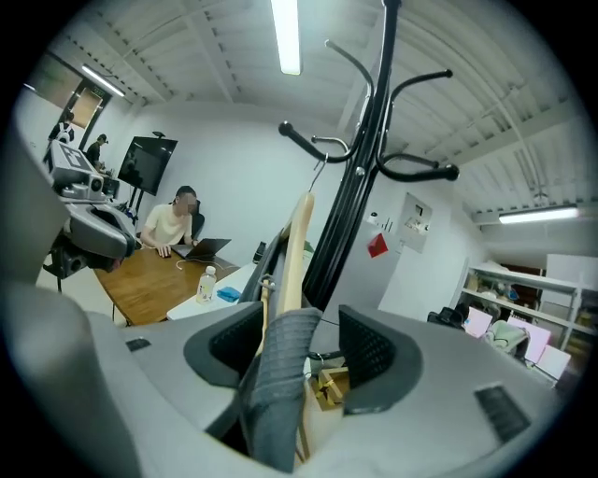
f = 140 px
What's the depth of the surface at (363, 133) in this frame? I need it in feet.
0.6 feet
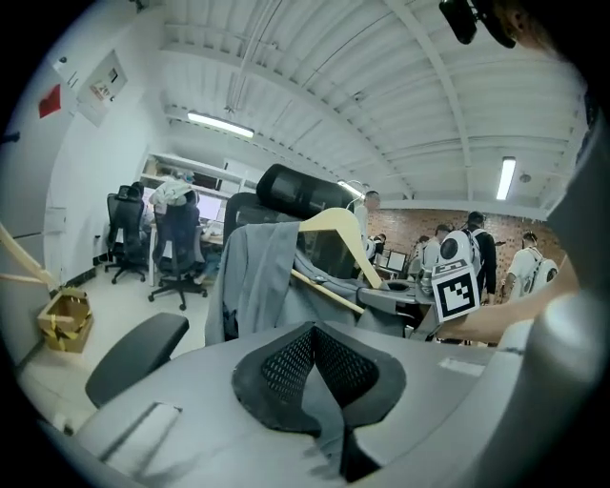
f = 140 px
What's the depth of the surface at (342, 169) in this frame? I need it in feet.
10.6 feet
